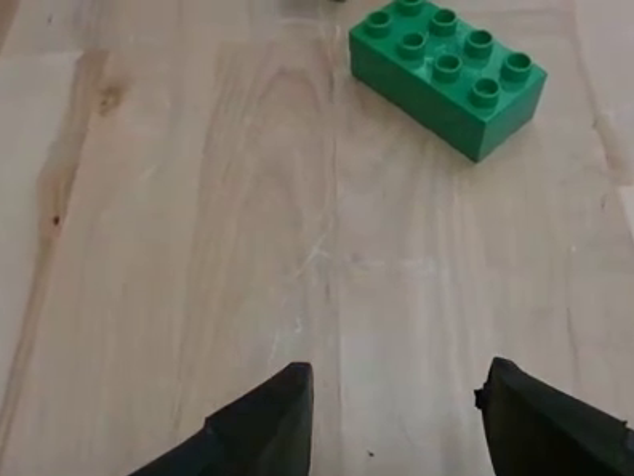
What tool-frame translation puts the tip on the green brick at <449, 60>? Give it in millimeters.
It needs 21mm right, 67mm up and 92mm forward.

